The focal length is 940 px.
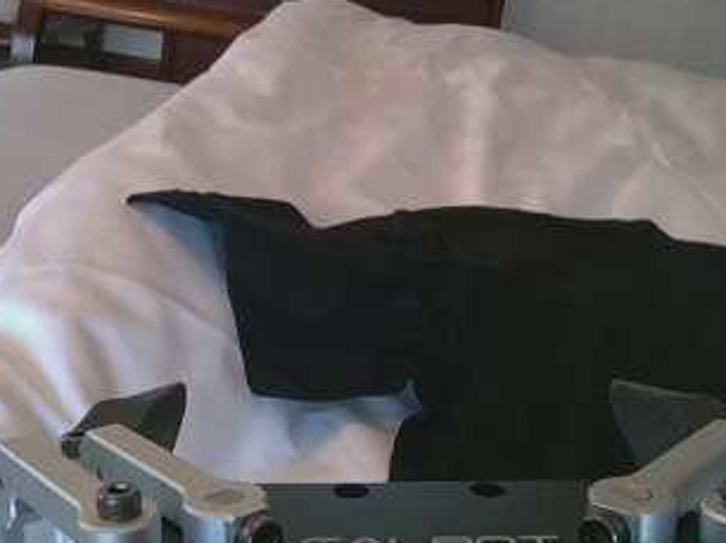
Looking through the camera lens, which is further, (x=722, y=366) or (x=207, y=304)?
(x=722, y=366)

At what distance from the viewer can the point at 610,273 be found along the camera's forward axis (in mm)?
571

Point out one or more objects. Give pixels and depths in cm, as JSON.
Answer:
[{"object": "shirt", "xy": [584, 321], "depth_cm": 49.7}]

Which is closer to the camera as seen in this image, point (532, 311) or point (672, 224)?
point (532, 311)

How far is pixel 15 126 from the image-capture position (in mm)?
1291

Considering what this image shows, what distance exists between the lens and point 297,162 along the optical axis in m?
0.682

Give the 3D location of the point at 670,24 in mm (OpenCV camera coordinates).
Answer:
(1218, -979, 3647)

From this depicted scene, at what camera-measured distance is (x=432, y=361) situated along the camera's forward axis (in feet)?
1.422

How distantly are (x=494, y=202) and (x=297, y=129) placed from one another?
0.176 m

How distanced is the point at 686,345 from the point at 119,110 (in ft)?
3.819

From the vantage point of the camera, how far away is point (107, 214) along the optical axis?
0.452m

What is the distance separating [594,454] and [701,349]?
134 mm

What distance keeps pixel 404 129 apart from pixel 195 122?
0.230 meters

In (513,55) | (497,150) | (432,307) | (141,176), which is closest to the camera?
(432,307)

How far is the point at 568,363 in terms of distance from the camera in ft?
1.475

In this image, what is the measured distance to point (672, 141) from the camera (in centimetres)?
99.4

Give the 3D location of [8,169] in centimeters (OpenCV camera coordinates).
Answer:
(-42.7, -12.3, 111.3)

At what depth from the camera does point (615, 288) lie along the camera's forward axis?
55.1 centimetres
